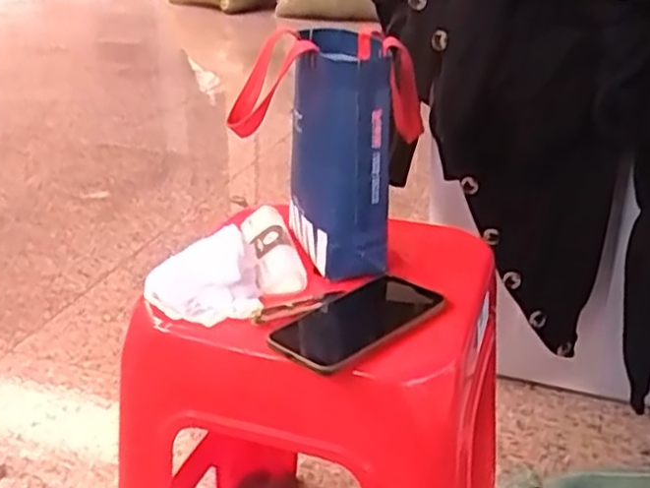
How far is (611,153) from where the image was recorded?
982 mm

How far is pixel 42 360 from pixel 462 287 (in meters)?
0.96

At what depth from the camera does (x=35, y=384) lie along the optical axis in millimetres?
1298

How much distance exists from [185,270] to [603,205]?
27.16 inches

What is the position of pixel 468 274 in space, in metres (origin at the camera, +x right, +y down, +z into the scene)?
(0.136, 0.028, 0.683)

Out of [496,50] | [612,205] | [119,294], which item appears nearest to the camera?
[496,50]

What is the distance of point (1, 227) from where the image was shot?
1.80 meters

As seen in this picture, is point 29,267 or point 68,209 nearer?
point 29,267

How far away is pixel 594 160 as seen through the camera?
101.0 centimetres

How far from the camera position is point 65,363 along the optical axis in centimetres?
134.3

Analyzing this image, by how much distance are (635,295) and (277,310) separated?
713 mm

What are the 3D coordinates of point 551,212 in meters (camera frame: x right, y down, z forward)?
(0.355, -0.050, 1.129)

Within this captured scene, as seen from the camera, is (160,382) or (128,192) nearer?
(160,382)

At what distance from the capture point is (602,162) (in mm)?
1003

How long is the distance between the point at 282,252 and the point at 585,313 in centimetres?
69.2

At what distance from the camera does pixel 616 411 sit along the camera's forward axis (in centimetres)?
122.4

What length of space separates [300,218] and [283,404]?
19.0 centimetres

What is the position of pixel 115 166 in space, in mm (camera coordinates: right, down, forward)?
(-619, -228, 2139)

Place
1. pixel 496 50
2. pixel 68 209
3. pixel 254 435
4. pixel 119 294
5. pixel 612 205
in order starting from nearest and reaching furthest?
pixel 254 435 < pixel 496 50 < pixel 612 205 < pixel 119 294 < pixel 68 209

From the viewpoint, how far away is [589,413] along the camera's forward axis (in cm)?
122.6

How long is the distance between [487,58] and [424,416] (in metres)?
0.52

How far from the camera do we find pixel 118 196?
195.3 centimetres
